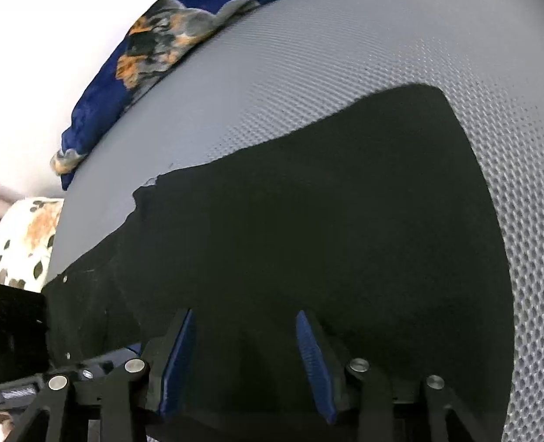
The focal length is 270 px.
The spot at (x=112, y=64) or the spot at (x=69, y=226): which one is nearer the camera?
the spot at (x=112, y=64)
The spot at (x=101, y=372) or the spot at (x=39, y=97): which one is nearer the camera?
the spot at (x=101, y=372)
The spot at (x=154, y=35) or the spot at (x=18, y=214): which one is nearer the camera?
the spot at (x=154, y=35)
